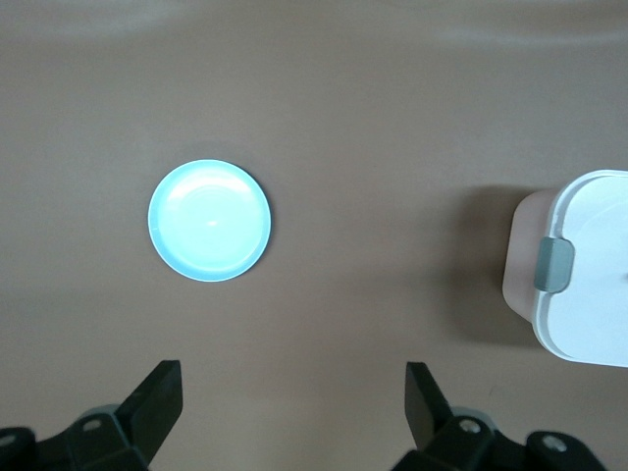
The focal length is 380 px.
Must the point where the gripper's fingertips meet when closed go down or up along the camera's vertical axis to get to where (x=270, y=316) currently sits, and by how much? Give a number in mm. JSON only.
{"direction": "down", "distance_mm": 61}

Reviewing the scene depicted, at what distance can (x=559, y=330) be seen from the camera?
45.8cm

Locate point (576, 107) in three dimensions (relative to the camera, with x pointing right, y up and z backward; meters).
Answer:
(0.397, 0.203, -0.577)

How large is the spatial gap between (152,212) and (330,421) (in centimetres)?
44.4

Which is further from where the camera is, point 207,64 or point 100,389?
point 100,389

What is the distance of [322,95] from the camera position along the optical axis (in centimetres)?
57.3

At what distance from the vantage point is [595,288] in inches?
17.85

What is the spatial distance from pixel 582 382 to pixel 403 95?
55.5 cm

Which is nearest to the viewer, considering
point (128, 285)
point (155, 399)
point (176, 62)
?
point (155, 399)

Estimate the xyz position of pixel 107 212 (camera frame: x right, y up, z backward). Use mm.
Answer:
(-328, 43, -591)

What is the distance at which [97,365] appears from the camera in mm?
619

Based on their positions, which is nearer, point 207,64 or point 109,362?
point 207,64

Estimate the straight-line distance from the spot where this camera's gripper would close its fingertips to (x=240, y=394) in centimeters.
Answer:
51.5

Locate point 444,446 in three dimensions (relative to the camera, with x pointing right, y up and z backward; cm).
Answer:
(3.2, -5.2, -9.5)

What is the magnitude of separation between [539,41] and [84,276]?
790 millimetres

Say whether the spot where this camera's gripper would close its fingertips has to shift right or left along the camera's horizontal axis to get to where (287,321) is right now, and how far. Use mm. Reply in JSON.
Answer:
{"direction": "left", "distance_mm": 37}

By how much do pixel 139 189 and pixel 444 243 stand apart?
19.02 inches

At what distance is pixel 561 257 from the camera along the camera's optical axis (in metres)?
0.45

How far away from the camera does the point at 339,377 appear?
0.62 meters

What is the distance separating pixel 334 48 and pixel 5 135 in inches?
20.39

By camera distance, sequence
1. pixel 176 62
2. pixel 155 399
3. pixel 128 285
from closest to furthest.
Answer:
pixel 155 399
pixel 176 62
pixel 128 285

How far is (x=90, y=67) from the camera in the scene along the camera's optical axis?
56.6 centimetres

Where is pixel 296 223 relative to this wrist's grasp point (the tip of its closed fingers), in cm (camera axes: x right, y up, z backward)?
(-2.1, 8.8, -43.1)

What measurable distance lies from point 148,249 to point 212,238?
0.10 m

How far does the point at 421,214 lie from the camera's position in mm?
595

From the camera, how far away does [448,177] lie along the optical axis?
588 mm
